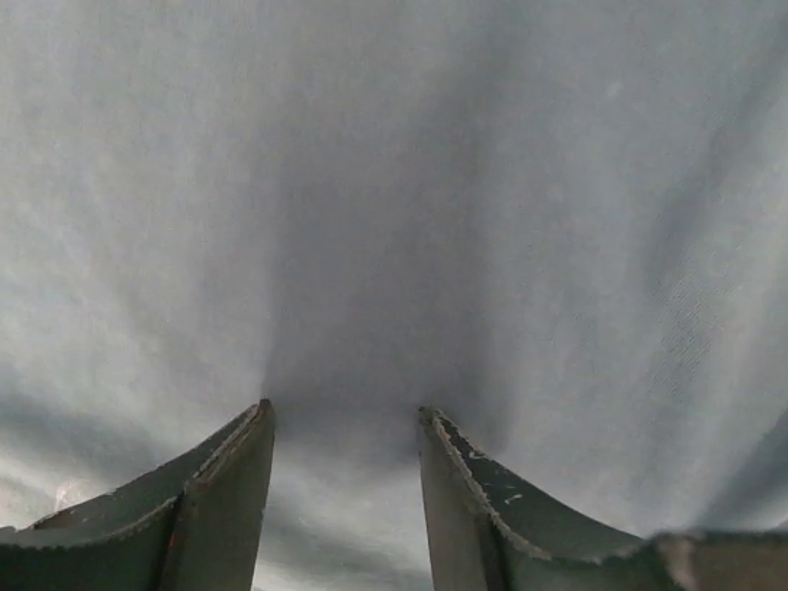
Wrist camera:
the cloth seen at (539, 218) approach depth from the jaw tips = 22 mm
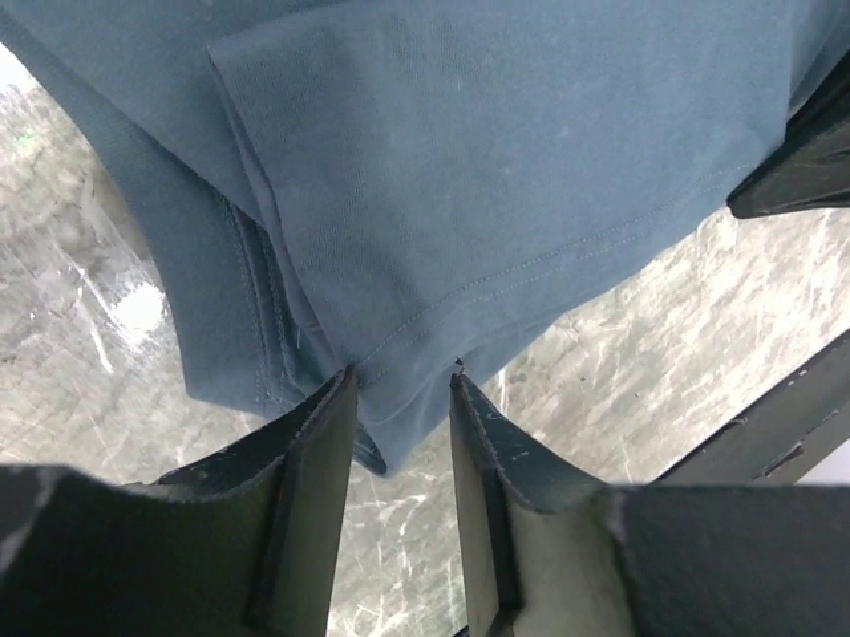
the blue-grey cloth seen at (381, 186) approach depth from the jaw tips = 39 mm
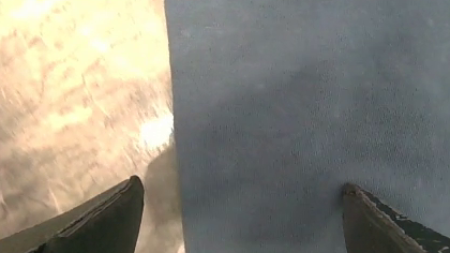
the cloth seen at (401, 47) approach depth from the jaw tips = 35 mm
